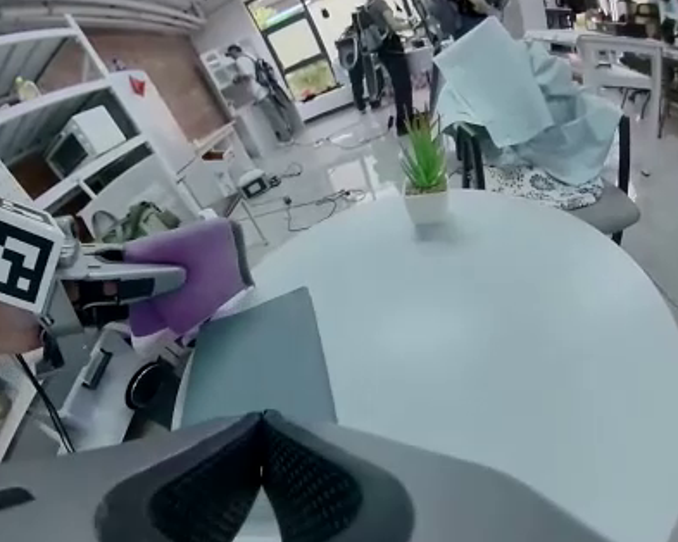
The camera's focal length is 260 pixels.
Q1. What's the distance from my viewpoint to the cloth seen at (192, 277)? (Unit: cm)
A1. 24.3 centimetres

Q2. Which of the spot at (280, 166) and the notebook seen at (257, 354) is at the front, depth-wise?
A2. the notebook seen at (257, 354)

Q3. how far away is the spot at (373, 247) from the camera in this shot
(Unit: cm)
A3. 33.3 centimetres

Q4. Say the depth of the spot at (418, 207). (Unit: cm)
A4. 31.4 centimetres

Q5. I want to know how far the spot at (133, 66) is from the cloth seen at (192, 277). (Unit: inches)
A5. 140.0 inches

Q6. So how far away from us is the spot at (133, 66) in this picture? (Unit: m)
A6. 1.915 metres

